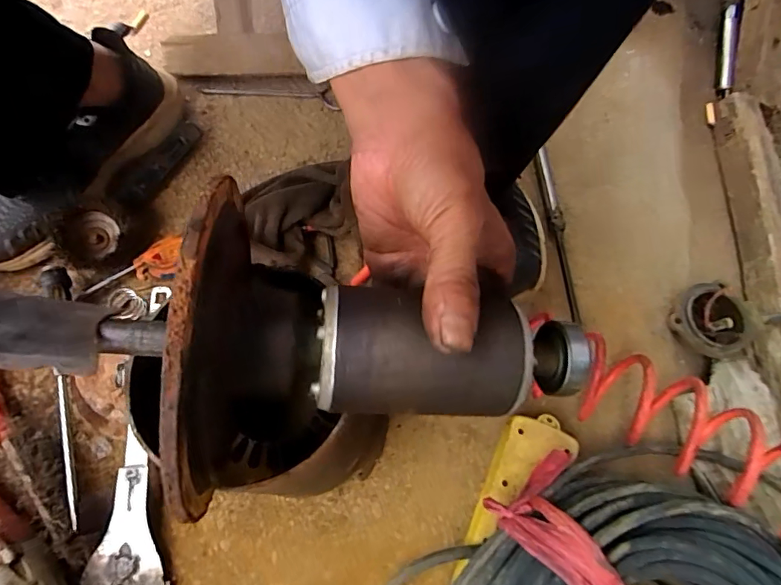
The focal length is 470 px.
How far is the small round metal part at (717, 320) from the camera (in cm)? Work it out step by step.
Opposite edges: (682, 292), (741, 351)
Real size ≈ 7.4 cm
Size in the image = √((741 − 682)² + (351 − 292)²) = 83 px
Distance = focal length × real size / size in the image = 470 × 7.4 / 83 = 41.9 cm
